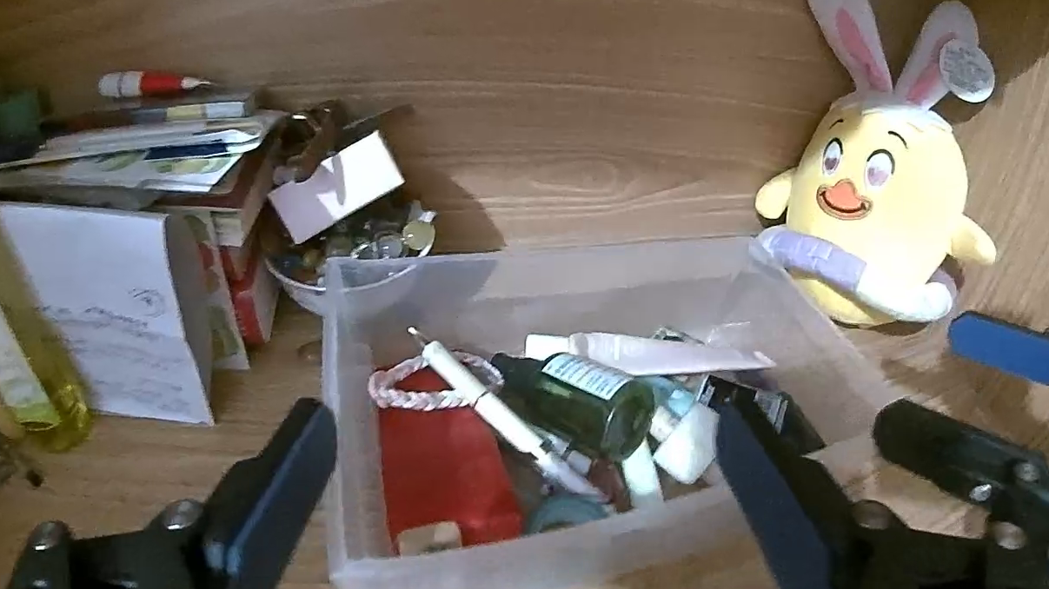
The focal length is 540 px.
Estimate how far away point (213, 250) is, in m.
0.242
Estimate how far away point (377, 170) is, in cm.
28.1
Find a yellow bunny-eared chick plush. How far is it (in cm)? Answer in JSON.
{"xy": [873, 199], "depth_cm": 31.0}
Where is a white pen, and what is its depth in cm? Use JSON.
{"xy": [501, 419], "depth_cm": 24.4}
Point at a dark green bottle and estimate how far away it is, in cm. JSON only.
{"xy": [597, 407], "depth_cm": 22.9}
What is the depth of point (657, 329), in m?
0.342
